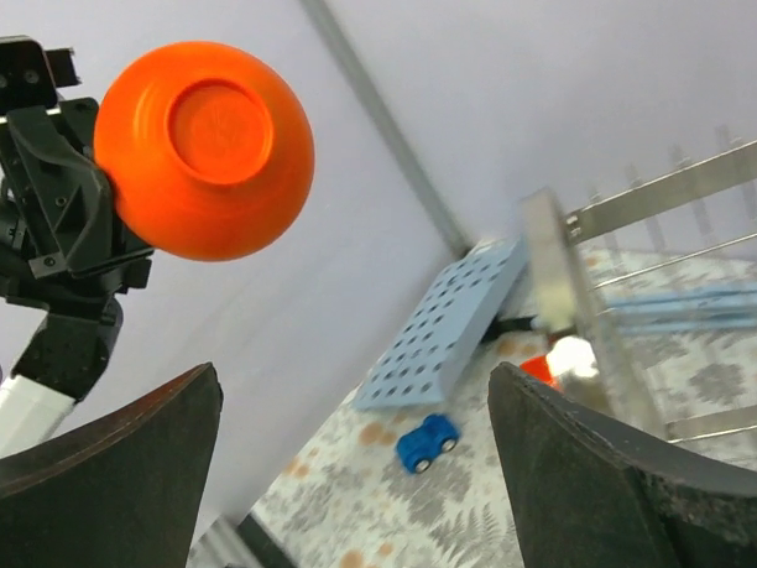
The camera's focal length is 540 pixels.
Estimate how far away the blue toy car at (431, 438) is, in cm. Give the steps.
True span ≈ 9.2 cm
Opposite edges: (402, 462), (452, 423)
Apparent span = √((452 - 402)² + (462 - 423)²) = 63 px
Depth = focal length · true span / apparent span = 540 · 9.2 / 63 = 78.9 cm
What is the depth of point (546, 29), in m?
0.674
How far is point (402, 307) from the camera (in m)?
1.121
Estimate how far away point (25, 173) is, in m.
0.313
